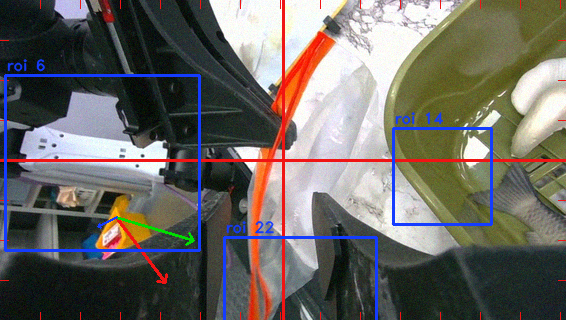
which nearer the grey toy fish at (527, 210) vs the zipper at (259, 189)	zipper
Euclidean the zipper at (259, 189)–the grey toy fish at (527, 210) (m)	0.249
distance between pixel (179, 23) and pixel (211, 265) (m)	0.132
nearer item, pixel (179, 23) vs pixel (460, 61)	pixel (179, 23)
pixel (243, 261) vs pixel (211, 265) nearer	pixel (211, 265)
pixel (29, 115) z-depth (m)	0.237
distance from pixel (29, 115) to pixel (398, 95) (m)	0.301
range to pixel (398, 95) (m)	0.223
